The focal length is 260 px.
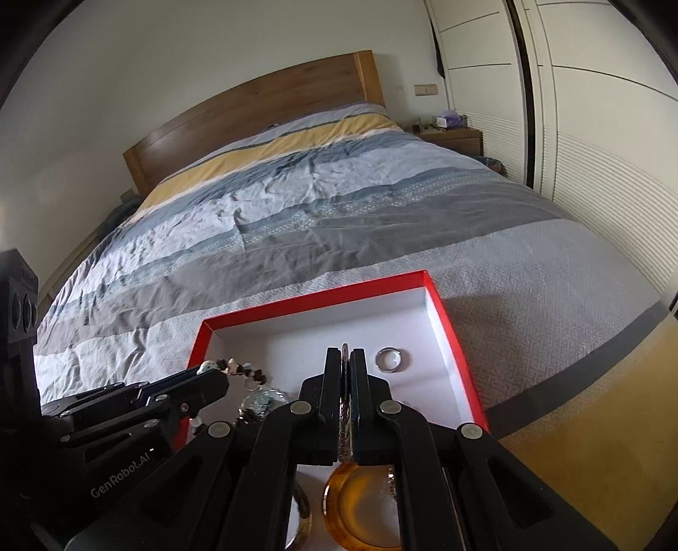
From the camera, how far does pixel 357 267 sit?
27.6 centimetres

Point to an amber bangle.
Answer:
(364, 509)

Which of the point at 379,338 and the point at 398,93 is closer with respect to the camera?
the point at 379,338

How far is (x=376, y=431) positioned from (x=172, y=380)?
129 millimetres

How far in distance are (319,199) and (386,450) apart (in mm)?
476

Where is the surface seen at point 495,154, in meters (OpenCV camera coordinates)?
(0.856, -0.768, 1.163)

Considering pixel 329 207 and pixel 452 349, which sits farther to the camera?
pixel 329 207

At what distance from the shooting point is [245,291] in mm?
296

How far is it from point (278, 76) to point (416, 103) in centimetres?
91.6

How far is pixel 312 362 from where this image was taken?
20.5 centimetres

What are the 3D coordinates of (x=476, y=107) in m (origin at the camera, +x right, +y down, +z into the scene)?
(0.778, -1.074, 1.119)

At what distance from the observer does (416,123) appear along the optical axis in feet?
4.831

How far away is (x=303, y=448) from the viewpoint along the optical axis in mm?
65

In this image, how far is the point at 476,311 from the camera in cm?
20.0

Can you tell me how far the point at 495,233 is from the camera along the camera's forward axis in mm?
271

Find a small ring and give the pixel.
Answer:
[390,360]

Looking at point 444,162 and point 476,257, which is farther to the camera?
point 444,162

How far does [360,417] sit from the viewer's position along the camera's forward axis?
2.93 inches
